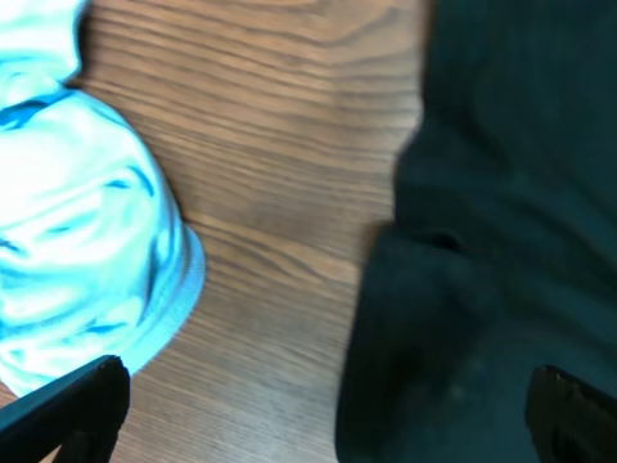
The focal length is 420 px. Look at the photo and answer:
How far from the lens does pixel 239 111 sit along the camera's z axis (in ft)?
0.697

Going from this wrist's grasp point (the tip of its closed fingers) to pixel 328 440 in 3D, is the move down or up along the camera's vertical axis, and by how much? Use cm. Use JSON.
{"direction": "down", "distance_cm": 7.7}

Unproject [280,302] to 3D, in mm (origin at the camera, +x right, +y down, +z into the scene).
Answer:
(-14, 37, 218)

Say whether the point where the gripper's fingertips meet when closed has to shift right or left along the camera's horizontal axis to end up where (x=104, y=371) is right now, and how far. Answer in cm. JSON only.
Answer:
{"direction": "left", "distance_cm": 4.7}

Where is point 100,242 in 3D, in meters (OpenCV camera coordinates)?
(-0.100, 0.005, 0.207)

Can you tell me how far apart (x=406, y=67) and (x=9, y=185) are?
0.204m

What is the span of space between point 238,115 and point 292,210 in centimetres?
5.5

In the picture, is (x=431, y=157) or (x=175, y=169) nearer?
(x=431, y=157)

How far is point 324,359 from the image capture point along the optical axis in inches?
8.54

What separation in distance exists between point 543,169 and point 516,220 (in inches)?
1.05

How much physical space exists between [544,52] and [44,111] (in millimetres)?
242

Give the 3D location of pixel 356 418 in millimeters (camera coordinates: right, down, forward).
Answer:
(25, 98, 217)

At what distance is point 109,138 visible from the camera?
0.212 m

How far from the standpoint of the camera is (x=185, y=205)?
8.75 inches

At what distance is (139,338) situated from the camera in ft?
0.732

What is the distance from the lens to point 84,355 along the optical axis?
220mm

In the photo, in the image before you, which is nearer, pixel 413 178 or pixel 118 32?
pixel 413 178

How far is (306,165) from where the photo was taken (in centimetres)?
20.9

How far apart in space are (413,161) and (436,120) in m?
0.022

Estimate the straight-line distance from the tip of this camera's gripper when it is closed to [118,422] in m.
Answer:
0.047

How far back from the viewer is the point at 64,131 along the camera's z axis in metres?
0.213

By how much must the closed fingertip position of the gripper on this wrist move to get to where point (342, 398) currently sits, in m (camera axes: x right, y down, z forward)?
(0.014, 0.053, 0.122)

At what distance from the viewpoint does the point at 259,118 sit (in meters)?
0.211

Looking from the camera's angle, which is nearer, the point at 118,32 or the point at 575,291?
the point at 575,291

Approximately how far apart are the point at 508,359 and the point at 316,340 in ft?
0.314
